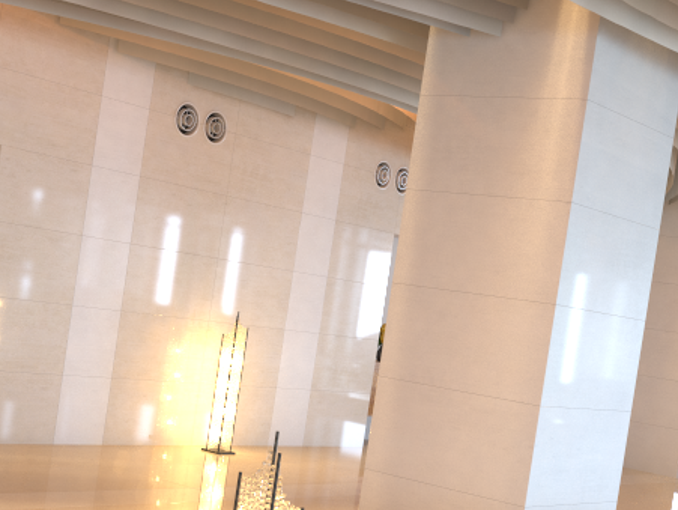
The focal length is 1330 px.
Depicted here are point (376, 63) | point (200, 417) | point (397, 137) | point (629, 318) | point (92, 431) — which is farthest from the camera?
point (397, 137)

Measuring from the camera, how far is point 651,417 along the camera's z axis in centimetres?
1810

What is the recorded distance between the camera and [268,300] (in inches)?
569

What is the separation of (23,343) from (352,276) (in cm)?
470

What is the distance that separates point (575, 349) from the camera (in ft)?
27.3

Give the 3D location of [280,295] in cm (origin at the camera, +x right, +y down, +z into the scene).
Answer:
(-64, 45, 1461)

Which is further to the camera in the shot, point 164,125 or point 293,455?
point 293,455

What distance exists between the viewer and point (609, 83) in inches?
327

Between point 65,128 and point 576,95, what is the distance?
5.58 meters

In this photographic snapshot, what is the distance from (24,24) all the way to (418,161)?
453cm

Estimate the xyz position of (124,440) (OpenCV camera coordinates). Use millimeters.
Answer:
(-2105, 1813, 13012)

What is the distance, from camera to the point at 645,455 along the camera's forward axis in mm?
18079

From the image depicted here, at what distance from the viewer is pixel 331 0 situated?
883cm

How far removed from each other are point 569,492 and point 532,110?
2.43 m

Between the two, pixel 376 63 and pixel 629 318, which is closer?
pixel 629 318

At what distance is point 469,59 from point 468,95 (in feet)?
0.77

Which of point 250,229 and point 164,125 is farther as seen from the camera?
point 250,229

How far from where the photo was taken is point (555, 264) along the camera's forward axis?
8096mm

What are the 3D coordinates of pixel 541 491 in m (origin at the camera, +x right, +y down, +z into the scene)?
(1.26, 1.46, 8.17)

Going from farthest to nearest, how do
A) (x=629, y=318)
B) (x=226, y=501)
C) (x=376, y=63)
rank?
(x=376, y=63) > (x=226, y=501) > (x=629, y=318)

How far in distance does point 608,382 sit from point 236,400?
560 cm

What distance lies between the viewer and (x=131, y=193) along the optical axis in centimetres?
1282

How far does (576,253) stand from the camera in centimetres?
819
